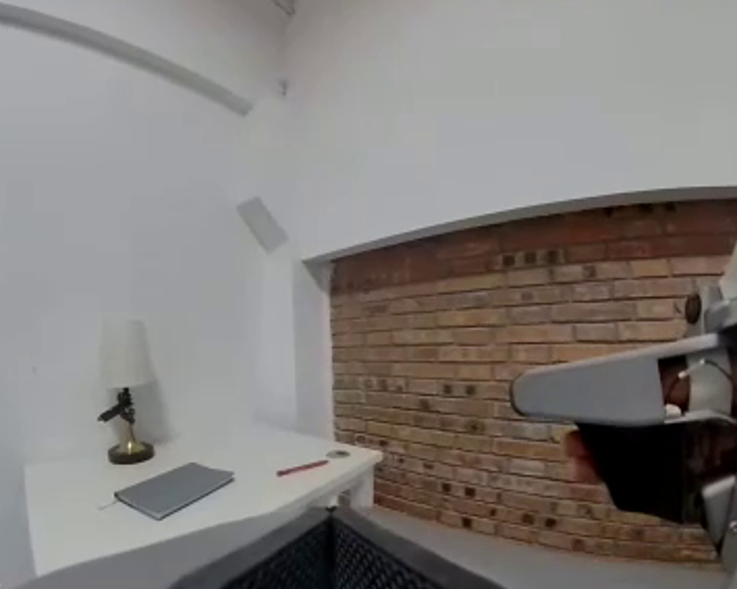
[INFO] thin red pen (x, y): x=306, y=465
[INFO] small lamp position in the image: x=125, y=415
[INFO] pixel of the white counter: x=82, y=527
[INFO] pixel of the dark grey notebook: x=173, y=490
